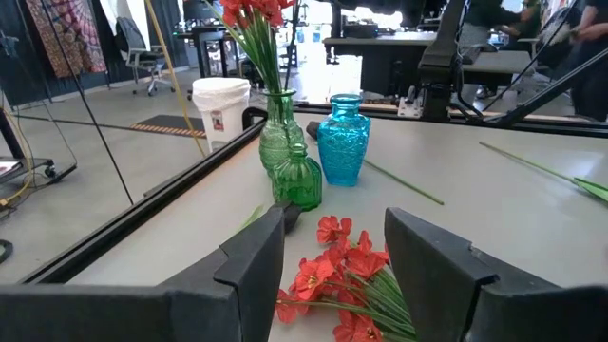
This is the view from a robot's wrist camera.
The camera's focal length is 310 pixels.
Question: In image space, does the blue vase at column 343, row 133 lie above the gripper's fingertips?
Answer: yes

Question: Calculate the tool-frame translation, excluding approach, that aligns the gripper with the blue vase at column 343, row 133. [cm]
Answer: right 3.9, down 3.6

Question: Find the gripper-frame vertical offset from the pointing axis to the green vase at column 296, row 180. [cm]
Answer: down 8.6

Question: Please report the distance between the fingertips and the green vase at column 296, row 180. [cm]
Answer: 28.6

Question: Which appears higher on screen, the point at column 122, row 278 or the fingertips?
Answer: the fingertips

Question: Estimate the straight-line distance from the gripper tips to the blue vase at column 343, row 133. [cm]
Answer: 32.2

